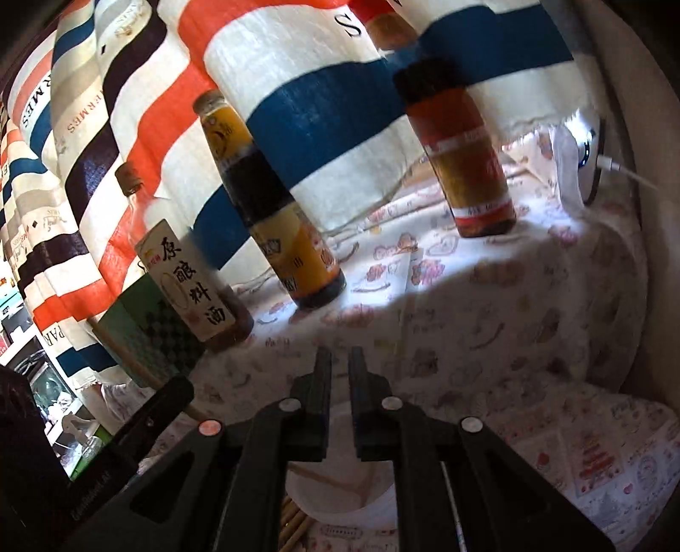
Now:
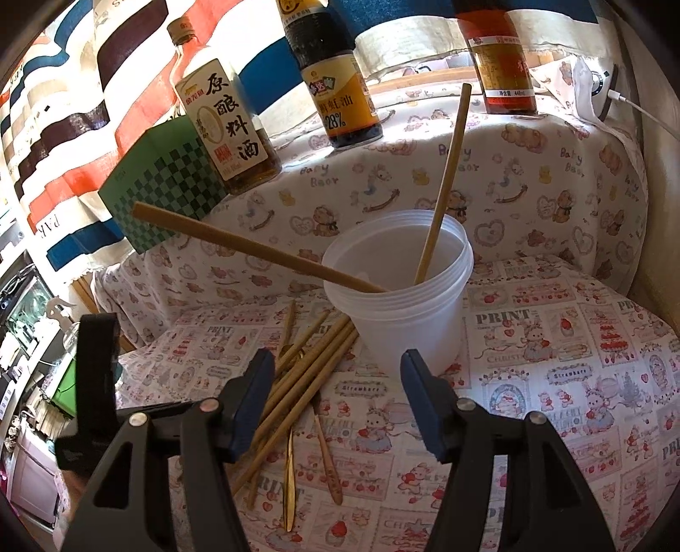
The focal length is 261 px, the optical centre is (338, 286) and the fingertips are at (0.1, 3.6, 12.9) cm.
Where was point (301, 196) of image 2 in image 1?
[271, 367]
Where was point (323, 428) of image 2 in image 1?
out of view
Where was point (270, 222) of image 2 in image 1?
[249, 384]
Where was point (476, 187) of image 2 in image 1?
[444, 343]
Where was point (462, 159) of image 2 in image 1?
[425, 322]
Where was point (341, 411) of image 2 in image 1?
[325, 548]
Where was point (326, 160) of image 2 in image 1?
[288, 329]
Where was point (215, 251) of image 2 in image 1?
[207, 398]
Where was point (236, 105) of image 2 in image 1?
[193, 271]
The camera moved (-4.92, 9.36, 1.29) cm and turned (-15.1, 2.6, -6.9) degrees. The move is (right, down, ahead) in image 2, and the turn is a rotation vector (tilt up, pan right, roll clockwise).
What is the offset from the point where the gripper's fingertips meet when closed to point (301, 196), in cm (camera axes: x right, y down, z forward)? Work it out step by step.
Same point in image 1: (271, 367)
Lens distortion: too large to triangulate
Estimated depth ≈ 24.6 cm
Right of the camera ≈ -3.6 cm
Down from the camera ≈ -8.9 cm
From the fingertips = (right, down, depth) - fingertips = (-3.6, -8.9, 24.6) - (0.1, 3.6, 12.9) = (-3.7, -12.5, 11.7) cm
Between the fingers? no
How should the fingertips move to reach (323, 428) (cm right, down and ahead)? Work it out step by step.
Same point in image 1: out of view, so can't triangulate
Estimated depth ≈ 18.3 cm
Right of the camera ≈ -1.2 cm
Down from the camera ≈ 11.2 cm
From the fingertips = (right, down, depth) - fingertips = (-1.2, 11.2, 18.3) - (0.1, 3.6, 12.9) = (-1.3, 7.6, 5.4) cm
Between the fingers? no
